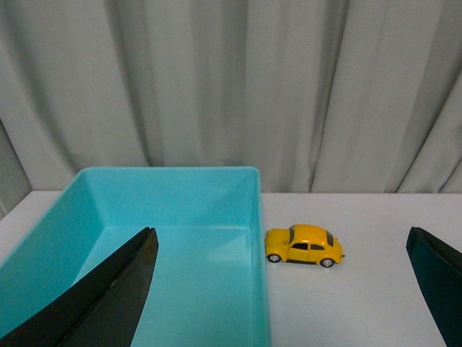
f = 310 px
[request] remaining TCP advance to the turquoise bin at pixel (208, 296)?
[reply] Approx. 165 mm.
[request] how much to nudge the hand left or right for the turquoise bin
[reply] Left: 57 mm.
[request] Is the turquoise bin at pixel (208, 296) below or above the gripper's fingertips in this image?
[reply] Below.
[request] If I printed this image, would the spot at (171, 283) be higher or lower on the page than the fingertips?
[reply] Lower.
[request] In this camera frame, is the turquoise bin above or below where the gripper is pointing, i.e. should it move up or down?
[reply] Down.
